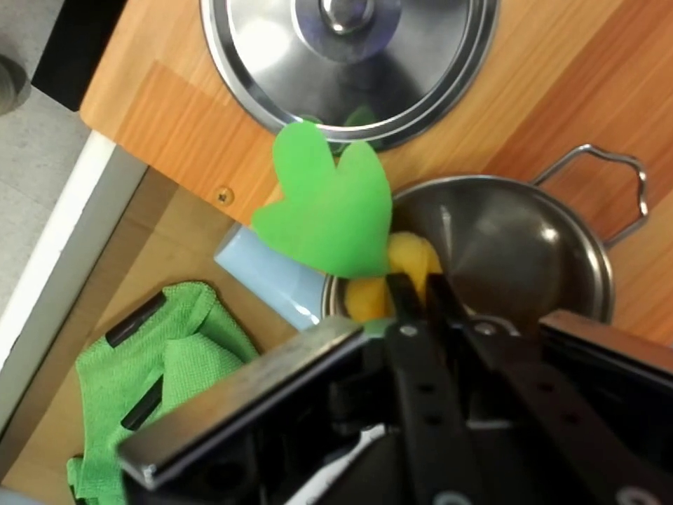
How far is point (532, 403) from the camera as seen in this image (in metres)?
0.091

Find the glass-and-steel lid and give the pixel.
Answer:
(350,85)

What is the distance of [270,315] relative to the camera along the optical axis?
33.0 cm

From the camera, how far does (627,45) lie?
0.169m

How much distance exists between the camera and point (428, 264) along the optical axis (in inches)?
6.69

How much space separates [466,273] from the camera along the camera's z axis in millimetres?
183

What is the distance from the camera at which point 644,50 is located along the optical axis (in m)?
0.170

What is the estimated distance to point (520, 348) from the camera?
0.117 metres

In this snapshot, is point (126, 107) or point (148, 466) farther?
point (126, 107)

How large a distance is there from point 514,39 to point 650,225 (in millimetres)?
86

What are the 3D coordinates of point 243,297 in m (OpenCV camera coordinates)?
(-0.059, 0.029, 0.324)

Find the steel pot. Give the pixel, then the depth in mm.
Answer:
[512, 238], 178 mm

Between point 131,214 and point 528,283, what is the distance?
0.727ft

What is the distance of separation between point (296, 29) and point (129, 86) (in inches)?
2.55

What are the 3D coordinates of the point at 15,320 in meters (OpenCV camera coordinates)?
(-0.156, 0.033, 0.249)

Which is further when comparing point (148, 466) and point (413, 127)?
point (413, 127)

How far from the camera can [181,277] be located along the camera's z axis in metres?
0.315

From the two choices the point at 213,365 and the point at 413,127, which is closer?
the point at 413,127

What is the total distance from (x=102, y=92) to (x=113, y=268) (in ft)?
0.487
